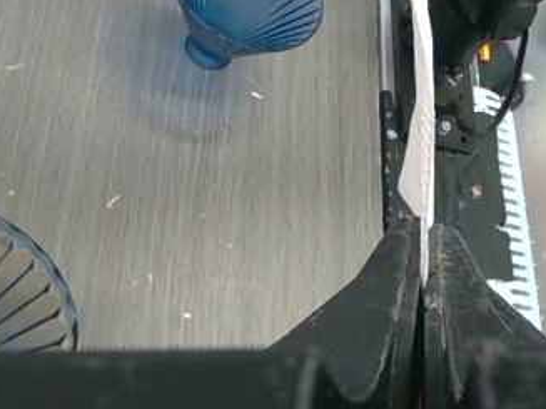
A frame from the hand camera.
(1) How far does the camera sit from pixel (47,142), in metres?
Solution: ~0.435 m
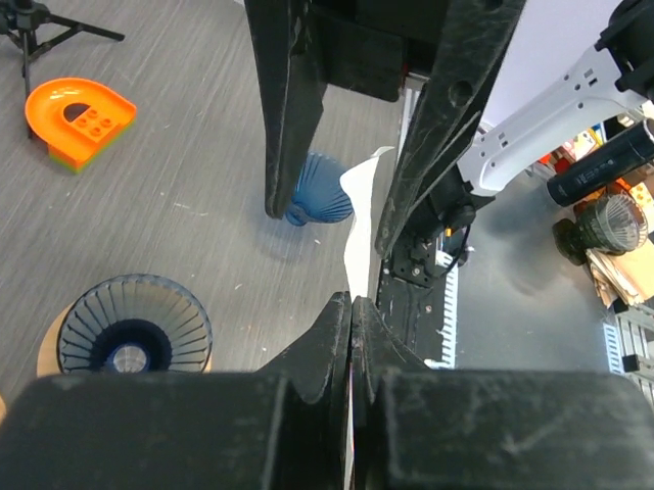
(2) How far does the camera sit from pixel (152,322), in metres?
Solution: ~0.362 m
